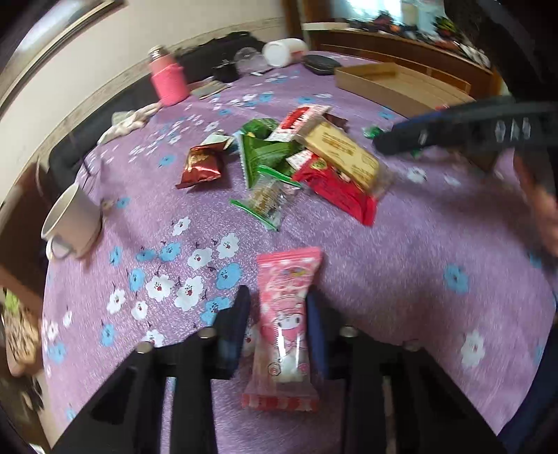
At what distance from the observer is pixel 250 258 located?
0.15 meters

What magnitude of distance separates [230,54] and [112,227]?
154.4 cm

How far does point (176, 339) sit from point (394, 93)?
14.54 inches

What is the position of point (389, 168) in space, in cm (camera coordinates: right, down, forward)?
(10.8, -6.4, 18.0)

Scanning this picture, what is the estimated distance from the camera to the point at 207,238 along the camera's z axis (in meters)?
0.17

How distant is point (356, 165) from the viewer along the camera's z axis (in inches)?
6.39

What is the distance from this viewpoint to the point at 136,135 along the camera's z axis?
384mm

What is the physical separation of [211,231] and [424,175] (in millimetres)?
205

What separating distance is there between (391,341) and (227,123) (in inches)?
12.78

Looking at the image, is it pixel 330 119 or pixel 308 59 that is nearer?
pixel 330 119

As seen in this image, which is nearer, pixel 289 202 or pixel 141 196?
pixel 289 202

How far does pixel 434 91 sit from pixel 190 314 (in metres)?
0.55

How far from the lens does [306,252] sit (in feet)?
0.43

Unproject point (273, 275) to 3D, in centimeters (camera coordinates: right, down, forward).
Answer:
(-0.2, 2.4, 12.5)

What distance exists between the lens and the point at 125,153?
1.101ft

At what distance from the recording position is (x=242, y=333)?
3.44 inches

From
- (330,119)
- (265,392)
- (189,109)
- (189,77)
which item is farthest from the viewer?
(189,77)

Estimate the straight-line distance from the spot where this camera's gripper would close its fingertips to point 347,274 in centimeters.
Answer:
4.7

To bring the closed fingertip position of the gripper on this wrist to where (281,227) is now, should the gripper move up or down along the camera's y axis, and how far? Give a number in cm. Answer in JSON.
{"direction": "up", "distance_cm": 4.0}

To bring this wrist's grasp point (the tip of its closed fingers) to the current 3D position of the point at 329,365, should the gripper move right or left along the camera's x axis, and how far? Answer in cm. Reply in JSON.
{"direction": "right", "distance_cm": 1.9}

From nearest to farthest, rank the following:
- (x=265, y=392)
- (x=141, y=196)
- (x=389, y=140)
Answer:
(x=265, y=392) → (x=389, y=140) → (x=141, y=196)

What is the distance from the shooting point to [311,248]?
0.13m

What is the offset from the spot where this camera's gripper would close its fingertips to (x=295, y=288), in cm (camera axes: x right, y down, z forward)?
(1.0, -0.5, -1.5)

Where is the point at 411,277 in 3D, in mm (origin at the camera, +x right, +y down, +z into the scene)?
(89, 28, 120)

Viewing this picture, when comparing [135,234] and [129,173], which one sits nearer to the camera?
[135,234]

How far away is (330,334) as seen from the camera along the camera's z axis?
0.08m

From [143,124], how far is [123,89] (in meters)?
1.17
